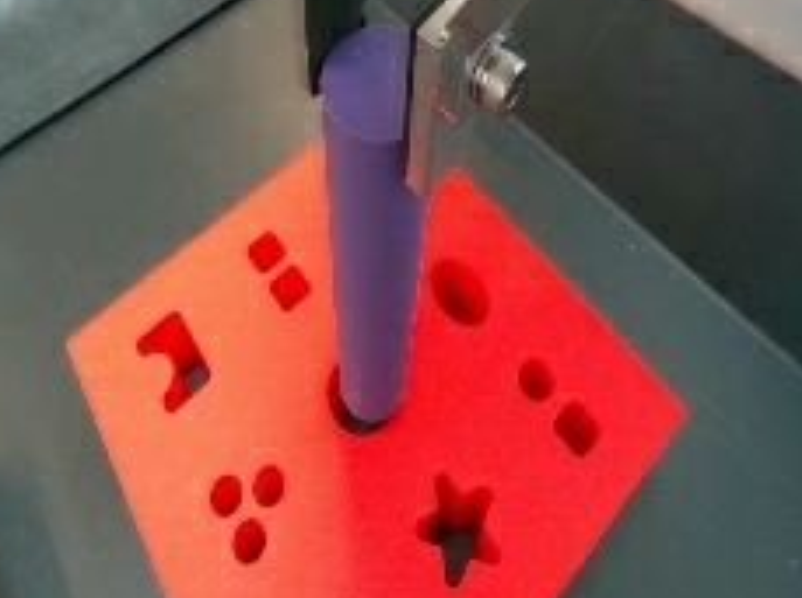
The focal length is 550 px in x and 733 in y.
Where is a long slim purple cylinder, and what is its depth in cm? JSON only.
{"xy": [376, 222], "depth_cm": 16.3}
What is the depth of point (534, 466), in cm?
25.4
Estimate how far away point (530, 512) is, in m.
0.244
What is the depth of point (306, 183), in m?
0.342
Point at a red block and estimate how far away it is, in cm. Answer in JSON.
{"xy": [278, 536], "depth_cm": 24.5}
